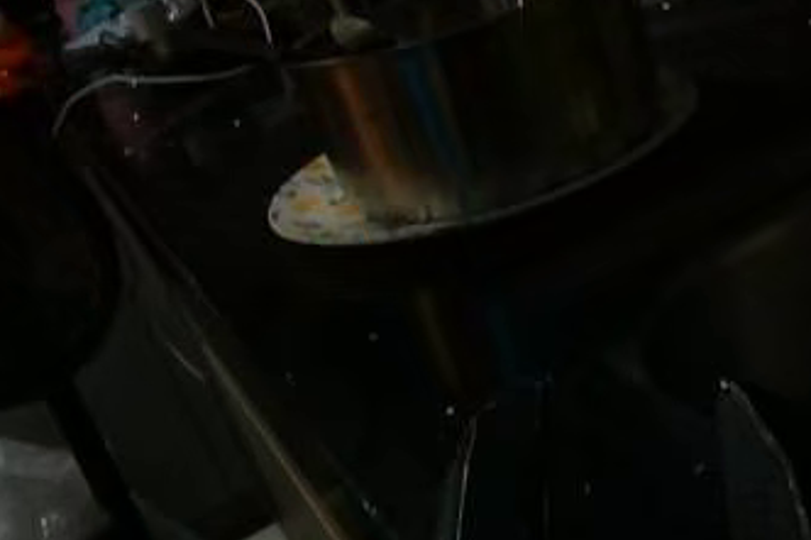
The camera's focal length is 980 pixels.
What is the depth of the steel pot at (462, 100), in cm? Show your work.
True size ≈ 13.5 cm
Edges: (330, 159), (640, 21)
Apparent size = sqrt((640 - 330)^2 + (159 - 21)^2) = 339 px
Depth = focal length * true size / apparent size = 980 * 13.5 / 339 = 39.0 cm
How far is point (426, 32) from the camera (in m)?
0.486
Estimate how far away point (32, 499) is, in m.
1.141
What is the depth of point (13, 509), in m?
1.125
